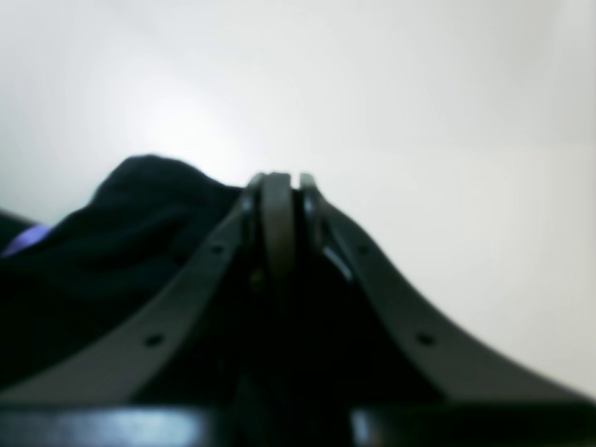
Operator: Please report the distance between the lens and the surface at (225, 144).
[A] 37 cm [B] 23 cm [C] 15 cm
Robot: [B]
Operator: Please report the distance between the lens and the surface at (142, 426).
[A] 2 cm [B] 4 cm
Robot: [B]
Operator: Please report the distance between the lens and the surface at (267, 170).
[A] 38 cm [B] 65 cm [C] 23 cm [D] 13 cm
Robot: [C]
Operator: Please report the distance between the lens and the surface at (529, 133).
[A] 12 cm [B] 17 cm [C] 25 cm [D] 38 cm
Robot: [C]
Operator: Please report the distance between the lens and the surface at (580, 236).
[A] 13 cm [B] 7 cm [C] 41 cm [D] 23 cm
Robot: [D]
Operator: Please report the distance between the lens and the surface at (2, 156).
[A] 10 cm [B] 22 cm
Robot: [B]
